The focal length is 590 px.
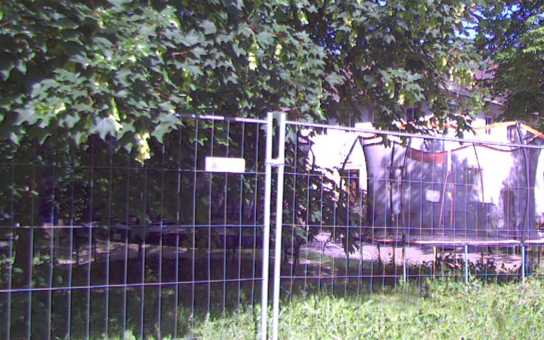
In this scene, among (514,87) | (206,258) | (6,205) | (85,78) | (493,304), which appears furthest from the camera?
(514,87)

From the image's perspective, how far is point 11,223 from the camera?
216 inches

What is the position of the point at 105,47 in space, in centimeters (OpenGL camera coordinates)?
(-88, 63, -333)

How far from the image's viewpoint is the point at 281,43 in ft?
15.6

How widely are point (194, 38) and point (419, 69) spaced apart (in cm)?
261

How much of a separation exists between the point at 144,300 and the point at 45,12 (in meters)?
4.48

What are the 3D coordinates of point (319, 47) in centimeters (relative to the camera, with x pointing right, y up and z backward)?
(41, 98, -499)

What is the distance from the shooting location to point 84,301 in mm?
6645

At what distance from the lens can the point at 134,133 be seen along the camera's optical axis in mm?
3190

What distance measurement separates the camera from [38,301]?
6.04m

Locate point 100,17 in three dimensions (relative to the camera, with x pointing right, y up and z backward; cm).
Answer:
(-92, 79, -341)

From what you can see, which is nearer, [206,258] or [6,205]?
[6,205]

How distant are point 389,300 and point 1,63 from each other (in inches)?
215

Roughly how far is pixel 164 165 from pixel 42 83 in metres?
3.68

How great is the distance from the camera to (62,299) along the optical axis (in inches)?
254

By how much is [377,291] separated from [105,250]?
23.8ft

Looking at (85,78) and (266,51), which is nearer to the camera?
(85,78)

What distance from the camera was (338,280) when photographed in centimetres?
970

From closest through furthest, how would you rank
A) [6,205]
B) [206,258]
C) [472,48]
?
[472,48]
[6,205]
[206,258]

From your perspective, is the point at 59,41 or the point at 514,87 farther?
the point at 514,87

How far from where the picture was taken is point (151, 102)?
11.2ft

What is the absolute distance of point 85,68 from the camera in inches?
132

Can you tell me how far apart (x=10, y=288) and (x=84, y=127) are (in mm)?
2390
